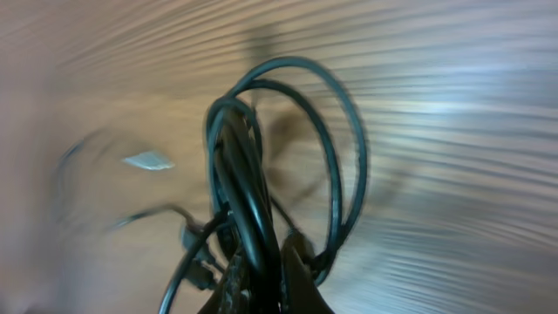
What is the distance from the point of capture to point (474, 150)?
5.96 inches

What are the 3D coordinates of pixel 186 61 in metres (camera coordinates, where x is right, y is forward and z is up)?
(-0.081, 0.253, 0.084)

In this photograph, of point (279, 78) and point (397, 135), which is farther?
point (279, 78)

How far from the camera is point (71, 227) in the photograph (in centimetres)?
37.2

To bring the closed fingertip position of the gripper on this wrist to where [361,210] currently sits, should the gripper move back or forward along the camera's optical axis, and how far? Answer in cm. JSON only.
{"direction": "forward", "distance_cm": 8.7}

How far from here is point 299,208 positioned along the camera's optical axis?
0.206 meters

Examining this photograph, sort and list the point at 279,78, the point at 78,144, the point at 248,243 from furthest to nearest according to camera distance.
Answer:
the point at 78,144 > the point at 279,78 > the point at 248,243

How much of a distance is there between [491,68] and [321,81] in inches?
3.69

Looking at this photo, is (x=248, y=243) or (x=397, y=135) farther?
(x=397, y=135)

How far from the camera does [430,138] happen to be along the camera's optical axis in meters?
0.162

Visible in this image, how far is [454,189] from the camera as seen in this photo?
0.157 meters

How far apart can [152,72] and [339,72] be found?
0.619ft

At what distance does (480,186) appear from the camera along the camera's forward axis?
0.495 feet

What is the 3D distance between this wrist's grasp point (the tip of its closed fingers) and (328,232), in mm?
91

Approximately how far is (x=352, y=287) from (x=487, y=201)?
0.097 m

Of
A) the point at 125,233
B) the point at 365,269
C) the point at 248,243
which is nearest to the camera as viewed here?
the point at 248,243

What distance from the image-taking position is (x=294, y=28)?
200mm

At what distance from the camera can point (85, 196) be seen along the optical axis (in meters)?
0.349

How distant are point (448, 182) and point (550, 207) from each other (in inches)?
1.73

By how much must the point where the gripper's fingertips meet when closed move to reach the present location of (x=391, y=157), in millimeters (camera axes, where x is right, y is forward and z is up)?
(71, 78, 34)

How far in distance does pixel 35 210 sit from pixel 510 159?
564mm

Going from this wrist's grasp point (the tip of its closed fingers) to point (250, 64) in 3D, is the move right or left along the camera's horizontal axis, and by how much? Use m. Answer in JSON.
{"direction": "left", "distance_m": 0.020}

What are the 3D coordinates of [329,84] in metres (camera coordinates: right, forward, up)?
(0.035, 0.189, 0.048)

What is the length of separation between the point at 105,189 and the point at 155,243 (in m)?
0.098

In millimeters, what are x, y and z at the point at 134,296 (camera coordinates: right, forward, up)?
(-157, 312, -157)

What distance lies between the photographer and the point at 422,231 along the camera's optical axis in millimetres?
166

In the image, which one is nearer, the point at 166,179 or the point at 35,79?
the point at 166,179
